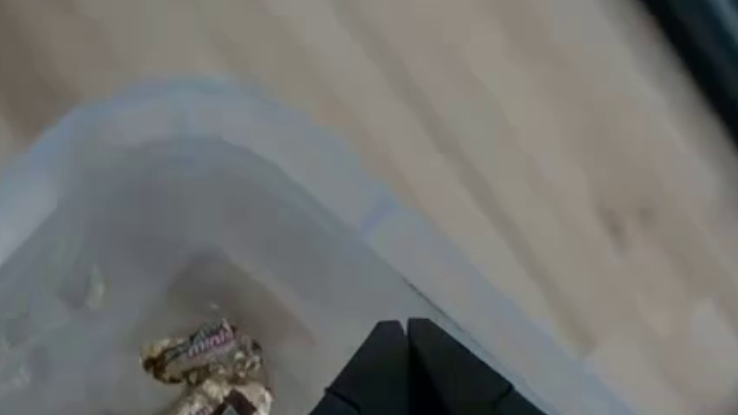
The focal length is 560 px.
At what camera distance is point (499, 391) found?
7.2 cm

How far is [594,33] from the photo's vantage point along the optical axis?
0.29 meters

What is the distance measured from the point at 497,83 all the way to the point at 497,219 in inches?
2.56

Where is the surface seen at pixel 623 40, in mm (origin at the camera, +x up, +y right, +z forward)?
(84, 127, 294)

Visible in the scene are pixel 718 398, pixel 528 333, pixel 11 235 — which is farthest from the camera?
pixel 718 398

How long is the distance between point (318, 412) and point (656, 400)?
0.27 metres

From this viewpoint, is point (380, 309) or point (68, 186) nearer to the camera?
point (68, 186)

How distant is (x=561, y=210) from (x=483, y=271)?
50 mm

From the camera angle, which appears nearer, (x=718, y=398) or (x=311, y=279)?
(x=311, y=279)

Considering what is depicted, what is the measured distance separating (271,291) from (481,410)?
0.18 meters

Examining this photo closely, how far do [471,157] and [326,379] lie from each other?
12.2 centimetres

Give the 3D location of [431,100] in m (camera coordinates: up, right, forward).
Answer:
(0.049, 0.029, 0.266)

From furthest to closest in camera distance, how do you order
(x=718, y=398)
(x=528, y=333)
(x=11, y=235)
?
1. (x=718, y=398)
2. (x=528, y=333)
3. (x=11, y=235)

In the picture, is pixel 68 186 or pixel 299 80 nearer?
pixel 68 186

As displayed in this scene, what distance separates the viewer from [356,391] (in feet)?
0.24

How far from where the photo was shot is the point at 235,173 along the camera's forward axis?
240mm

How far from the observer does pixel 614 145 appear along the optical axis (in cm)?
28.9

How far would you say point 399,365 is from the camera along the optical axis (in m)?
0.08

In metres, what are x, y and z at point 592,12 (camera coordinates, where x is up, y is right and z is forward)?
(0.096, 0.110, 0.291)

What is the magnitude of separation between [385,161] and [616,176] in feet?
0.39

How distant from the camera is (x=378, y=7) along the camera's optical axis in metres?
0.26

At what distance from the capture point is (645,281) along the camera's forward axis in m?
0.29

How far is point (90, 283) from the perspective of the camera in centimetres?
22.2
